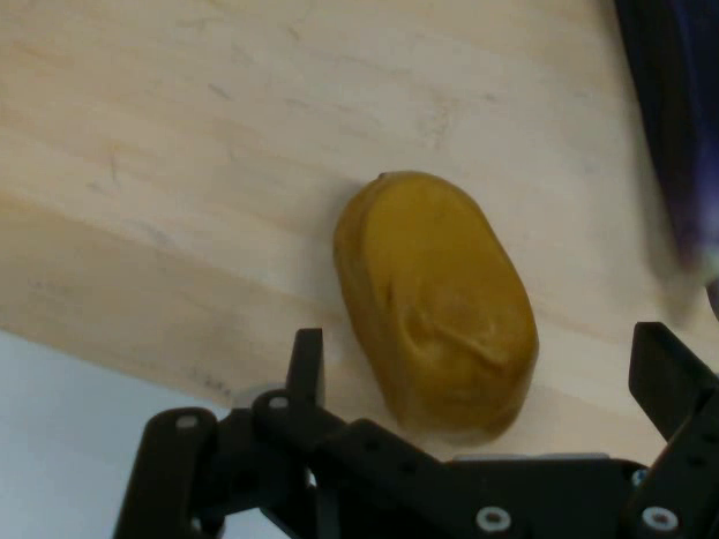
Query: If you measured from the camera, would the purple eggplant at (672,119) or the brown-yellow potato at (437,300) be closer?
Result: The brown-yellow potato.
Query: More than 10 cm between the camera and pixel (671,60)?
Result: Yes.
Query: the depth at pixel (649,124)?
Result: 26.9 cm.
